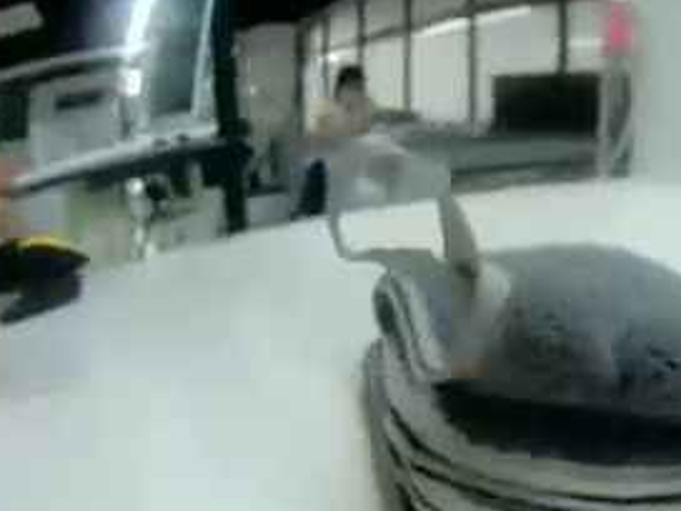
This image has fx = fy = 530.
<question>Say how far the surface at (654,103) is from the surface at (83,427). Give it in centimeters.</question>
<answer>About 282.3 cm.</answer>
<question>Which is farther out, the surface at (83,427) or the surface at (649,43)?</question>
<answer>My answer is the surface at (649,43).</answer>
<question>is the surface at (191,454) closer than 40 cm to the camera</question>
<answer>yes</answer>
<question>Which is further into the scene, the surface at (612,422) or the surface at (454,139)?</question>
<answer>the surface at (454,139)</answer>
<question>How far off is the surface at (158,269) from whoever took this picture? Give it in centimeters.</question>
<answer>Maybe 53.1 cm.</answer>
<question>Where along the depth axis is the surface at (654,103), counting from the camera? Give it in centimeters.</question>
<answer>Roughly 230.8 cm.</answer>
